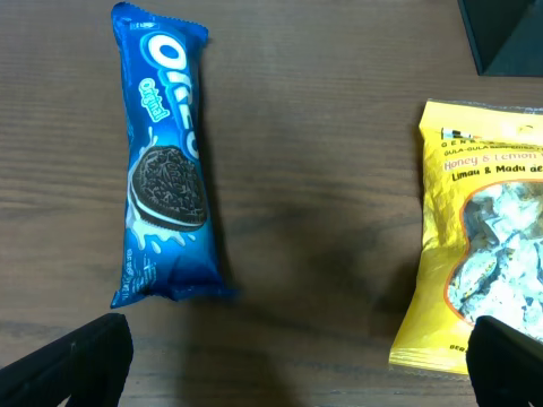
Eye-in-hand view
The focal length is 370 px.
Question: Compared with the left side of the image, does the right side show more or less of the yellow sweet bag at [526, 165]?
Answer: more

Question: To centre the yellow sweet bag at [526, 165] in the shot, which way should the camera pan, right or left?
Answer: right

